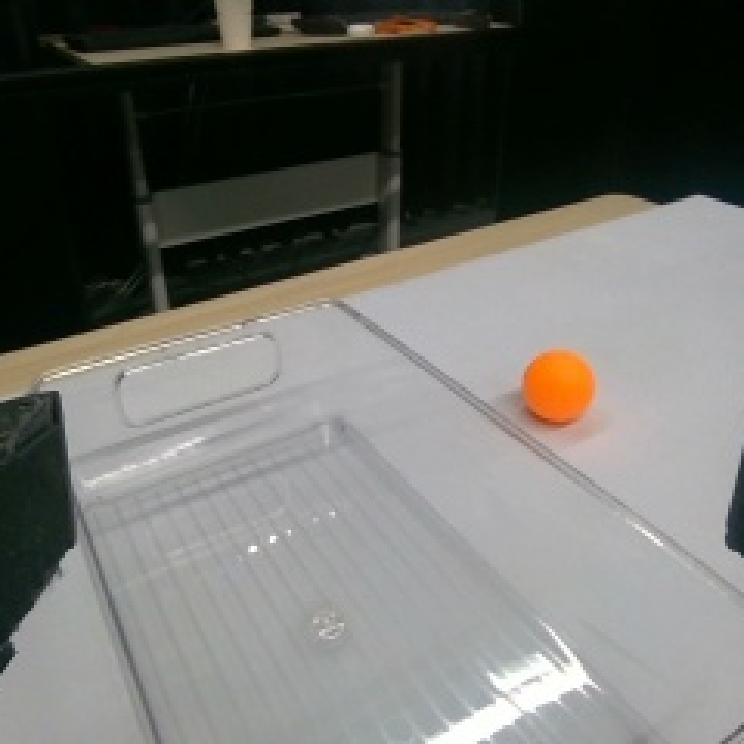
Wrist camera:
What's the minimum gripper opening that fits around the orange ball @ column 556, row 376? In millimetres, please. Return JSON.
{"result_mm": 37}

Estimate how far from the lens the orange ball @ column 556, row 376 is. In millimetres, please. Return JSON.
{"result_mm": 374}

